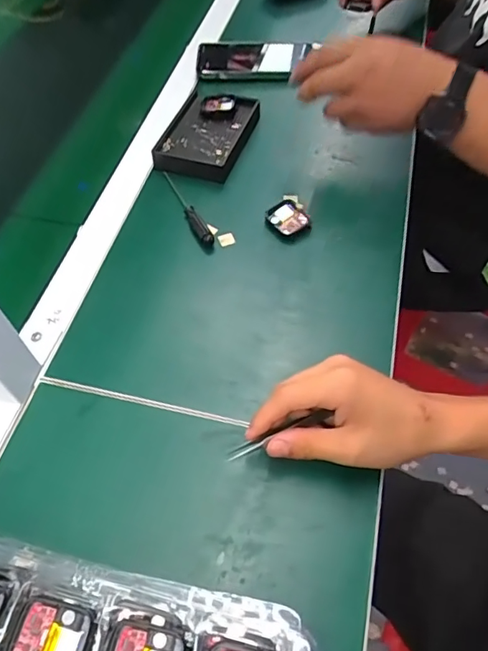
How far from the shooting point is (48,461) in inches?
15.22

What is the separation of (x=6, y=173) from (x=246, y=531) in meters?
1.491

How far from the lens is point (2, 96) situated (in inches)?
53.30

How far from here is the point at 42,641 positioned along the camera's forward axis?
26.1 cm

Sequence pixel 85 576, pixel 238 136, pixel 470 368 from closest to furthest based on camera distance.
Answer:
pixel 85 576 < pixel 238 136 < pixel 470 368

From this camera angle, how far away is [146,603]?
277 mm

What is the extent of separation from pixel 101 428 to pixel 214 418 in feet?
0.308

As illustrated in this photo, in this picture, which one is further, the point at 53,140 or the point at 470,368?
the point at 53,140

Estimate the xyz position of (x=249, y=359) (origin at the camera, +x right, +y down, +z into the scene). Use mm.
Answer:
(5, 31, 440)

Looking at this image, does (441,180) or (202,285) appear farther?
(441,180)

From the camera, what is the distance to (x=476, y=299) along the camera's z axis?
805 mm

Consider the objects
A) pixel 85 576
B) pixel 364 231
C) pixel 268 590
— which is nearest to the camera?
pixel 85 576

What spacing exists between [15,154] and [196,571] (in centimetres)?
147.1

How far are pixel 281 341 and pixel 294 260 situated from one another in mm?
98

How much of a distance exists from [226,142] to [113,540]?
0.461 metres

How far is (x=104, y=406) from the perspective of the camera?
1.348 feet

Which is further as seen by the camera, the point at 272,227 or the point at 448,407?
the point at 272,227

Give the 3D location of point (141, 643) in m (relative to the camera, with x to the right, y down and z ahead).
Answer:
(-0.056, 0.175, 0.261)

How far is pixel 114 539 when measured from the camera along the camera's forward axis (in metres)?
0.352

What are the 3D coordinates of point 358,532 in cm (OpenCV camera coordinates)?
(8.3, 15.2, 35.5)

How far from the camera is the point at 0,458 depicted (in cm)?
39.2

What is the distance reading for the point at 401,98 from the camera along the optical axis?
0.615m

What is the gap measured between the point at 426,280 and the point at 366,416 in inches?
20.52
